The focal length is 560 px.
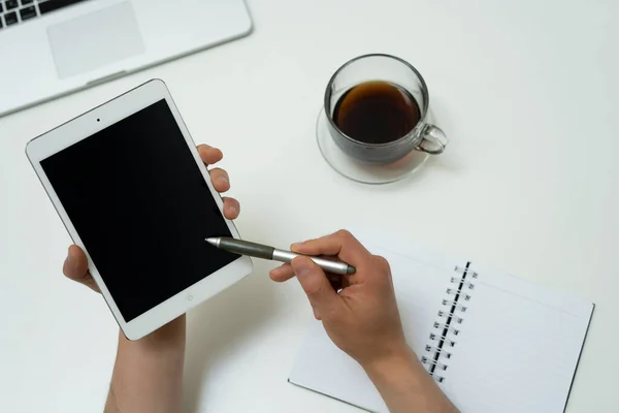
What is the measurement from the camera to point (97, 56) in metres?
0.74

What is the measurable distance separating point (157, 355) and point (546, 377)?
16.0 inches

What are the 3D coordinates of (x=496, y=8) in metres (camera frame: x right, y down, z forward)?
(0.24, -0.25, 0.73)

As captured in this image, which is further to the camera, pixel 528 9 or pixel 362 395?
pixel 528 9

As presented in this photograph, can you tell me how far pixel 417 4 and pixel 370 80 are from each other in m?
0.14

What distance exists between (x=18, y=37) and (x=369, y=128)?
0.49 m

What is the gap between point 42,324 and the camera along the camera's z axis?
0.66 metres

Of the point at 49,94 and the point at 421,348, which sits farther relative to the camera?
the point at 49,94

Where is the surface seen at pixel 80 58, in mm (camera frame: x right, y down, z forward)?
(-299, -194, 738)

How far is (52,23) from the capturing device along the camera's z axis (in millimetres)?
749

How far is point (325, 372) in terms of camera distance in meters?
0.60

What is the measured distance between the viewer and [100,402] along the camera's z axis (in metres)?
0.62

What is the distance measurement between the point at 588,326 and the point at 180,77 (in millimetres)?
569

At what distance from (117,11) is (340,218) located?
0.41m

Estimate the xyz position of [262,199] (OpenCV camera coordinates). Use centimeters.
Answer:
(-6, -1, 68)

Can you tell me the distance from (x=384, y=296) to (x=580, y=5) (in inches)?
18.5

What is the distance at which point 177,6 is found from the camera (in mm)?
742

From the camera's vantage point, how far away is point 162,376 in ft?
1.94

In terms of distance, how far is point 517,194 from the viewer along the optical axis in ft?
2.13

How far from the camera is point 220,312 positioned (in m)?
0.64
